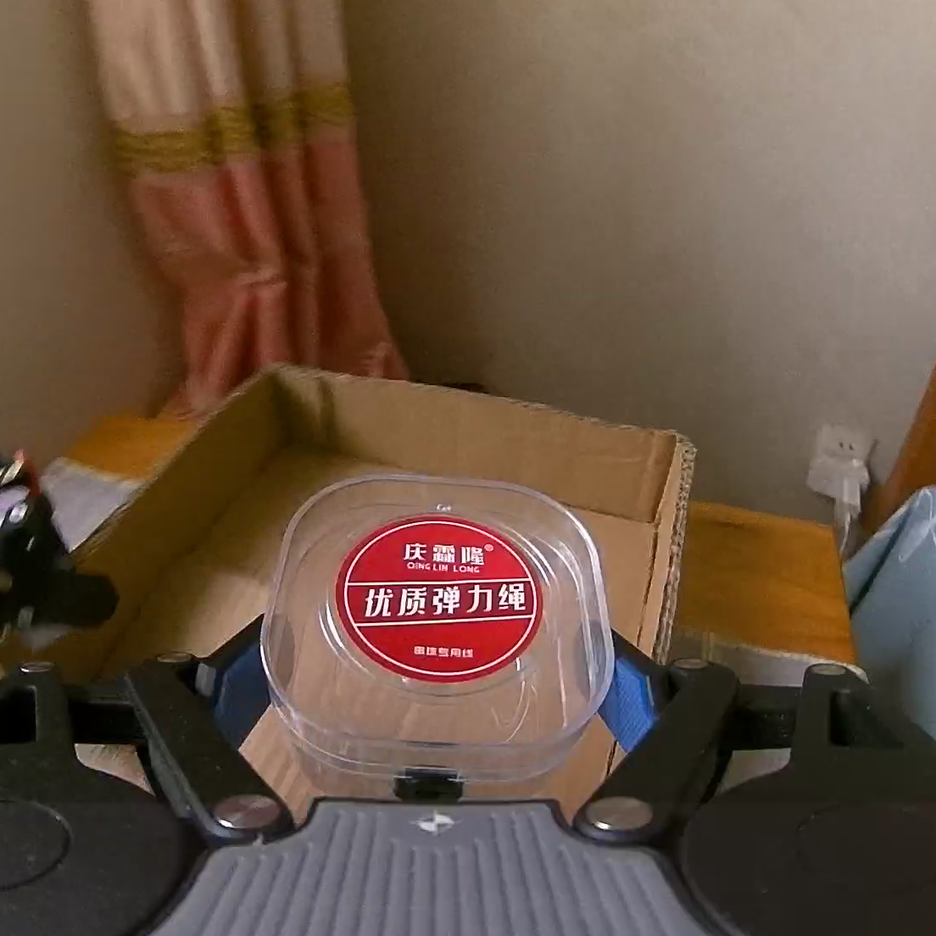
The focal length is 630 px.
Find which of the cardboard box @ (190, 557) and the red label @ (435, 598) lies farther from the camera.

the cardboard box

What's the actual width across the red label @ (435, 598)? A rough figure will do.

4 cm

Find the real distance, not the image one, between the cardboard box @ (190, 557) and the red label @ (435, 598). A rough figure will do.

26 cm

